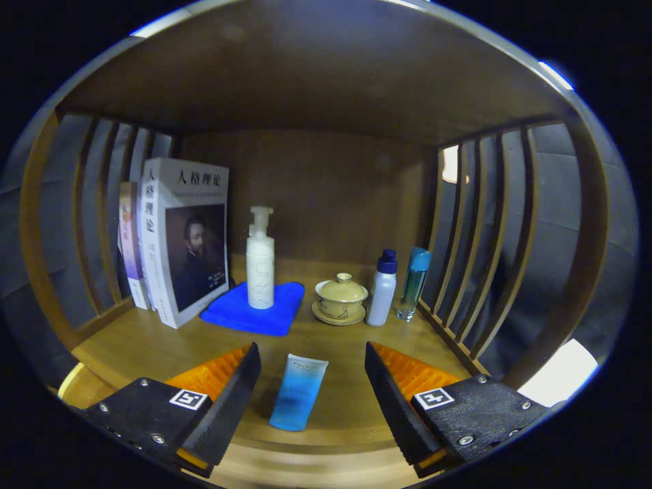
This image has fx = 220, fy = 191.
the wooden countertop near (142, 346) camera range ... 0.188 m
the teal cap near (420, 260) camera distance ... 0.336 m
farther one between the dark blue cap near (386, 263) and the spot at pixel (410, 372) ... the dark blue cap near (386, 263)
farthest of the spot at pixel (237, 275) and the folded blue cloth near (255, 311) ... the spot at pixel (237, 275)
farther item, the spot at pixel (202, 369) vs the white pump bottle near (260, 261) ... the white pump bottle near (260, 261)
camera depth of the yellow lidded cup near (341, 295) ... 0.314 m
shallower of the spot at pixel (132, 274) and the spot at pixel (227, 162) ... the spot at pixel (132, 274)
